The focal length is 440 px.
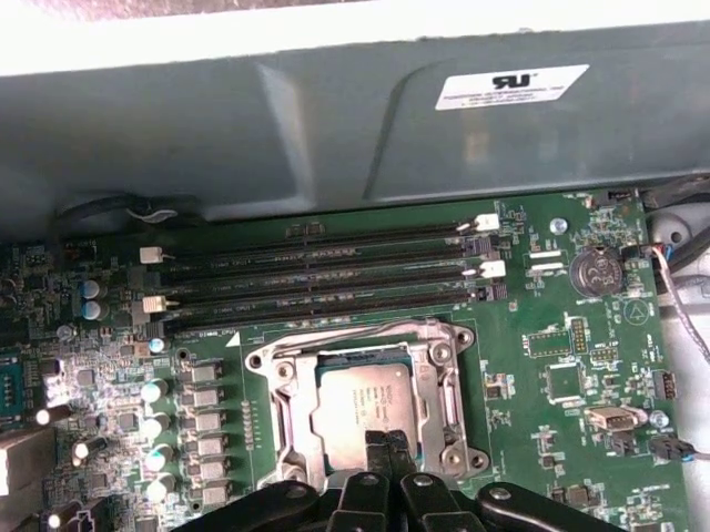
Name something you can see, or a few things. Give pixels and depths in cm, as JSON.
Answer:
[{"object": "shiny cpu cover", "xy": [455, 387], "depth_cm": 19.3}, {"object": "green motherboard", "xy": [554, 334], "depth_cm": 20.4}]

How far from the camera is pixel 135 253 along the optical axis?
7.77 inches

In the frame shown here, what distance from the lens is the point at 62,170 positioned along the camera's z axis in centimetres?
12.7

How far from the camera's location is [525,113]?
114mm

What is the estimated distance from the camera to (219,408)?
0.193 metres

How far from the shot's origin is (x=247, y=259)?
19.7cm

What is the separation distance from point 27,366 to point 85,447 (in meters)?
0.047

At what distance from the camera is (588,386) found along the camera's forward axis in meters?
0.203

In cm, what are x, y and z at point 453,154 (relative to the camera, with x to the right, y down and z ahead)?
(3.2, -3.8, 14.3)

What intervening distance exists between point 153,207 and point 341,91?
0.375 feet

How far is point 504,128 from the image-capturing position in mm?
123

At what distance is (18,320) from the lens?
189mm

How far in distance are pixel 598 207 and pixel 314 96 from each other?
0.558 ft

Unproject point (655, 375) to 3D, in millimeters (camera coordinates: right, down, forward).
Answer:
(140, 49, 203)

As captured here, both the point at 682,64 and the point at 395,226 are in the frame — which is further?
the point at 395,226

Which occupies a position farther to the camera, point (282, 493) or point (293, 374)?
point (293, 374)

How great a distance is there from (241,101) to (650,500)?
24.0 cm

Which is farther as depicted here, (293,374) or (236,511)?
(293,374)
